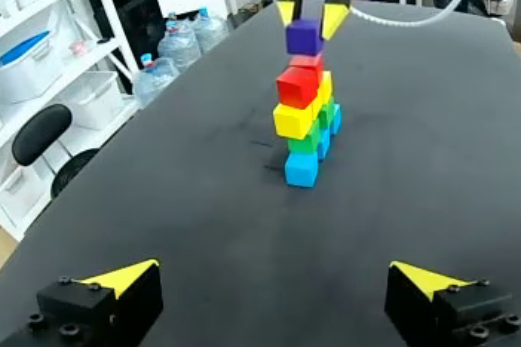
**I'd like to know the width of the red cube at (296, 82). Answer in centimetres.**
Roughly 4.0 centimetres.

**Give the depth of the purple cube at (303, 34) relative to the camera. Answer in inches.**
I'd say 11.3 inches.

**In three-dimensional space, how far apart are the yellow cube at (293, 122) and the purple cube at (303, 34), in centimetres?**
That's roughly 8.8 centimetres.

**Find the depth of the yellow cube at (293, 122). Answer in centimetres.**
About 31.4 centimetres.

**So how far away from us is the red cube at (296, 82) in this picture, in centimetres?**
The depth is 30.2 centimetres.

